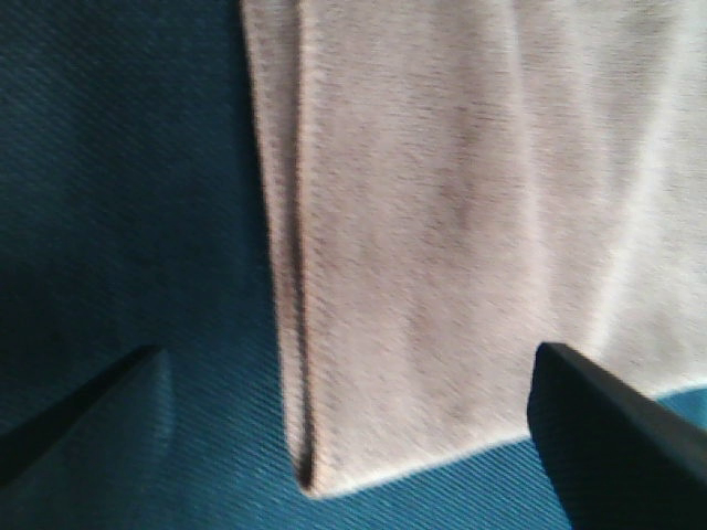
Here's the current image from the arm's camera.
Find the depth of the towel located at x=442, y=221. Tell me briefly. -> Looks like 15.6 cm.
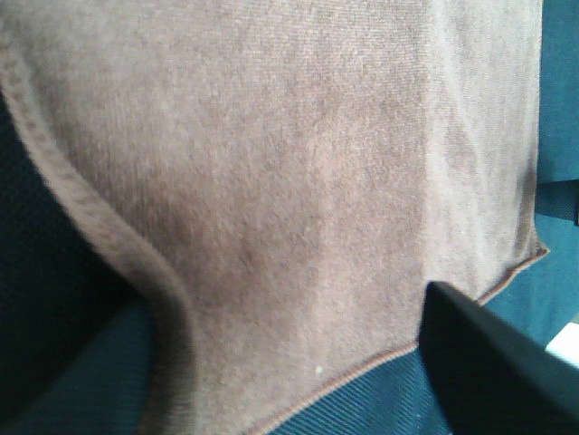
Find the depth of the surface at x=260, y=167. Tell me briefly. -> Looks like 12.8 cm.
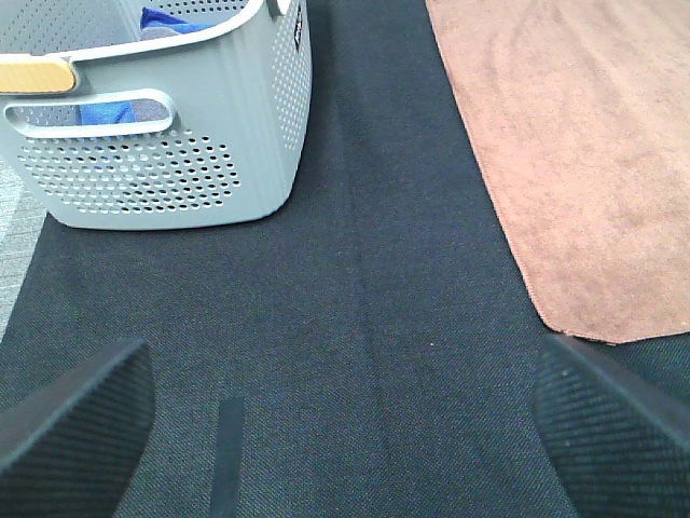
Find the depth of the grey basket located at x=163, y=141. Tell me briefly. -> Looks like 39.7 cm.
